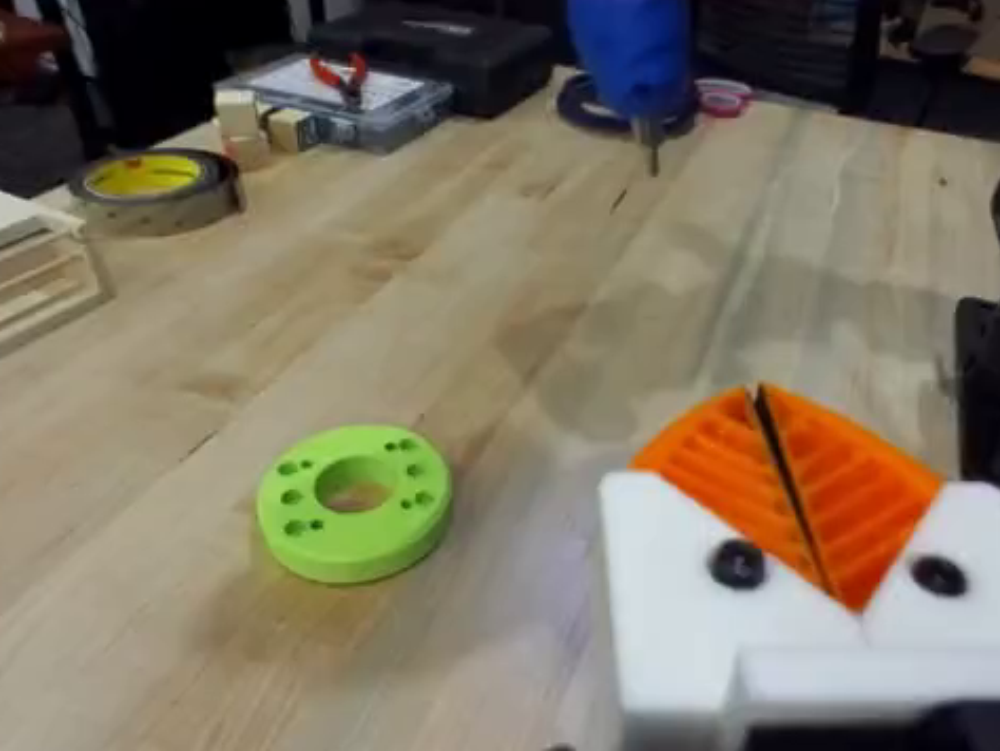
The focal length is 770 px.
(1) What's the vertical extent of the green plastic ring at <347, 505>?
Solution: 2.0 cm
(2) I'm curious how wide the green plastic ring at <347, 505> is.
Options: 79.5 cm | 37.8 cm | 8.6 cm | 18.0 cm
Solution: 8.6 cm
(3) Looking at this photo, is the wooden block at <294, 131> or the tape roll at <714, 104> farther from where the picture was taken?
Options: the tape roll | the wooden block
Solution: the tape roll
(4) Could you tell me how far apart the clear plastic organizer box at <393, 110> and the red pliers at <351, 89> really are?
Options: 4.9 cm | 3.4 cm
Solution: 4.9 cm
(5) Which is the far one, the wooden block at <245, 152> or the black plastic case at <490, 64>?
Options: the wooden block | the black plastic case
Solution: the black plastic case
